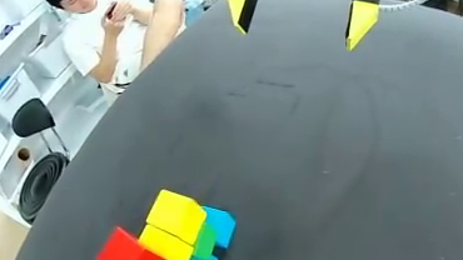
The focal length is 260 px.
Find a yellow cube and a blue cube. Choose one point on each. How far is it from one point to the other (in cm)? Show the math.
Yellow cube: pixel (175, 214), depth ≈ 18.7 cm
Blue cube: pixel (219, 220), depth ≈ 24.5 cm
Difference across the image ≈ 3.0 cm
Depth difference = 24.5 − 18.7 = 5.8 cm
Straight-line distance = √(difference across the image² + depth difference²) = √(3.0² + 5.8²) = 6.5 cm
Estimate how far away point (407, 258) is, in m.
0.205
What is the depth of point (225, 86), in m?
0.392
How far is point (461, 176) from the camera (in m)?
0.227
